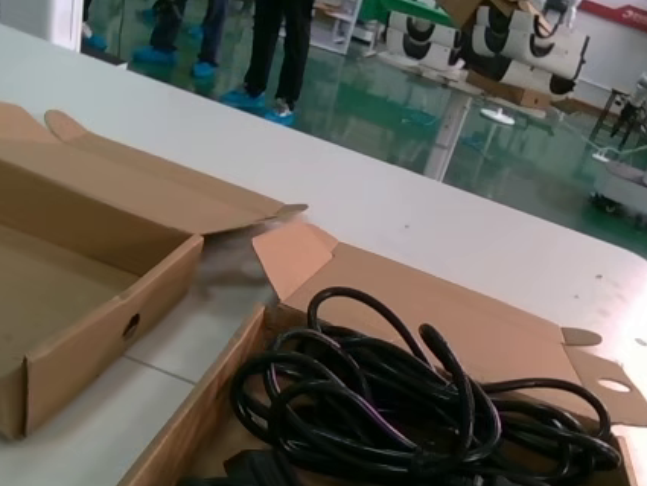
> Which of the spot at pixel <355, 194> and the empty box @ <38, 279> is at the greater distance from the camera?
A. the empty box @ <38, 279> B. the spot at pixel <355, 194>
B
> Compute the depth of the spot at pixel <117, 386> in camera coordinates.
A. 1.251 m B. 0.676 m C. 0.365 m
C
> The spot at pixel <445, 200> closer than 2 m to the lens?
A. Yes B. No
A
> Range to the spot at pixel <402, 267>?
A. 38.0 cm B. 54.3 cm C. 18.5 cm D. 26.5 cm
B
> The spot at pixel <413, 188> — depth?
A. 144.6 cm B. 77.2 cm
B
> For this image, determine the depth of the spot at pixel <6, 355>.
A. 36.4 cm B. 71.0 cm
A
